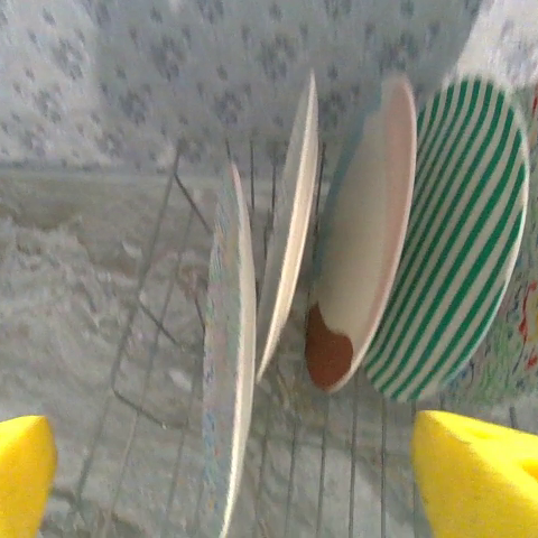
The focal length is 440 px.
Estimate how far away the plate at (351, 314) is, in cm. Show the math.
True size ≈ 22.9 cm
Edge pixels: (327, 390), (397, 75)
Size in pixels = √((397 - 327)² + (390 - 75)²) = 323 px
Distance from the camera = focal length · true size / size in pixels = 440 · 22.9 / 323 = 31.2 cm
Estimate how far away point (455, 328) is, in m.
0.28
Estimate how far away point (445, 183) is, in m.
0.32
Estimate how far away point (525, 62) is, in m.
0.40
